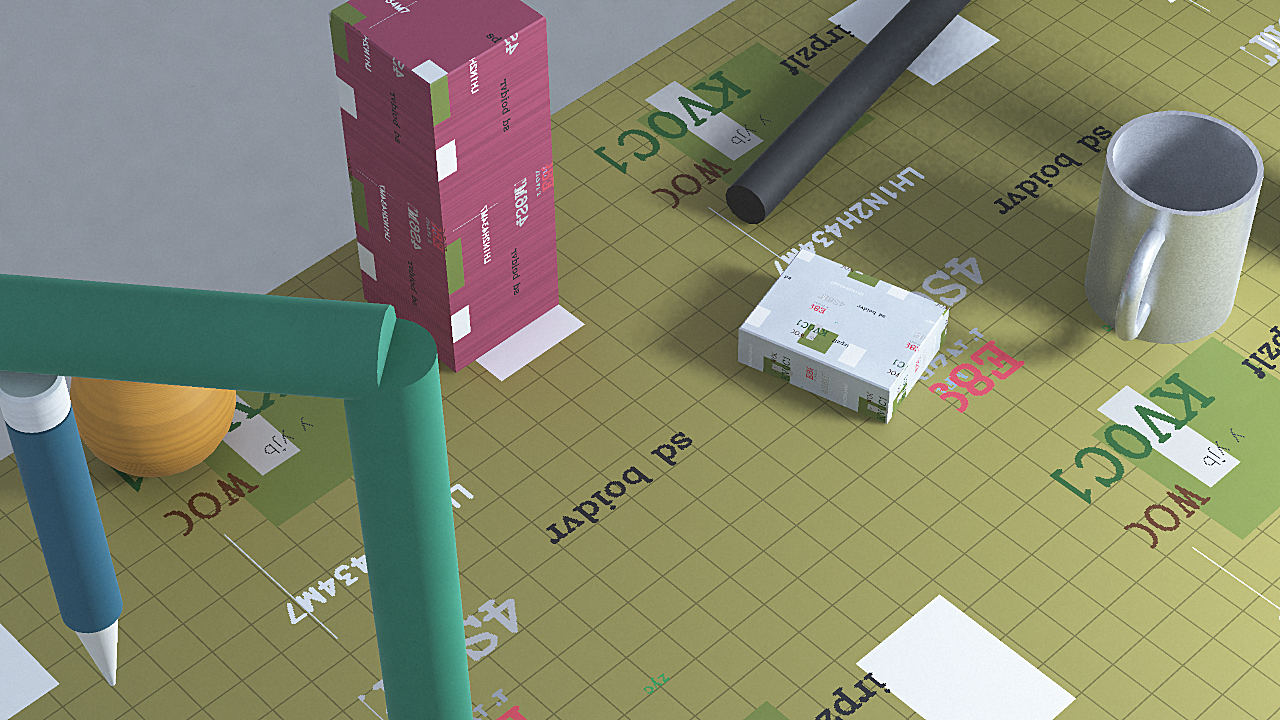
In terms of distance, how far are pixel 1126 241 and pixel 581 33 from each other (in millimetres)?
1332

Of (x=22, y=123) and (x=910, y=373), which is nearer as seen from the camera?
(x=910, y=373)

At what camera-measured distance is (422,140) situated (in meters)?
1.145

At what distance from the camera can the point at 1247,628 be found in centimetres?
113.9

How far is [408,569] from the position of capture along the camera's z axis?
2.206 feet

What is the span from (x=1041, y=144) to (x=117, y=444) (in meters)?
0.524

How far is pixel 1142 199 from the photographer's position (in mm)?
1203

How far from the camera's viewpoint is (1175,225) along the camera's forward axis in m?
1.201

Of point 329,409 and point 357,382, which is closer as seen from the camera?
point 357,382

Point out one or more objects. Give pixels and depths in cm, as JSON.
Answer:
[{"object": "marker", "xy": [64, 510], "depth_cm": 66.8}, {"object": "box", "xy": [843, 335], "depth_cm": 123.1}]

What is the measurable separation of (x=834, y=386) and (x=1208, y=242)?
0.631ft

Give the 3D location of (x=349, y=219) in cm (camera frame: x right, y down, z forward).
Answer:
(-26.7, -12.9, 231.6)

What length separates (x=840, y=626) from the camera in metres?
1.141

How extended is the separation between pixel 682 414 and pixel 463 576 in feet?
0.469

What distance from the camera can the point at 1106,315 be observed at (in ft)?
4.156

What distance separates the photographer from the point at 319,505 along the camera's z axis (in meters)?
1.193

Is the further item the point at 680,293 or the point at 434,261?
the point at 680,293

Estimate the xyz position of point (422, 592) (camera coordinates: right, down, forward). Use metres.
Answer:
(-0.059, 0.063, 0.681)
